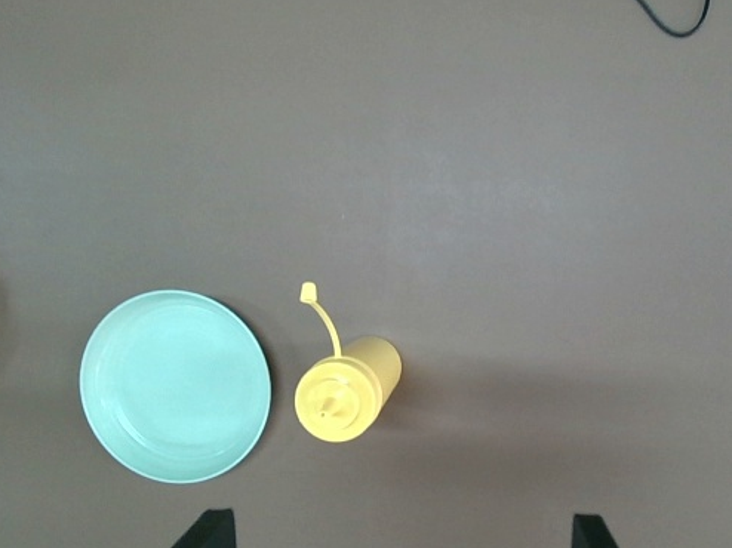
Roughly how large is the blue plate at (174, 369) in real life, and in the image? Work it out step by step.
Actual size ≈ 19.7 cm
Opposite edges: (175, 291), (175, 482)
Size in pixels = 482 - 291 = 191 px
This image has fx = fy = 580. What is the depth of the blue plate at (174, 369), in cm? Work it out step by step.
Distance = focal length × actual size / size in pixels = 580 × 19.7 / 191 = 59.8 cm
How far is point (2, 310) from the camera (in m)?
0.605
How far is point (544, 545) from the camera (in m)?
0.596
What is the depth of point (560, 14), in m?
0.552
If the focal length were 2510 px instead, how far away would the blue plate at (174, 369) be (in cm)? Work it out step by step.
Distance = focal length × actual size / size in pixels = 2510 × 19.7 / 191 = 258.9 cm
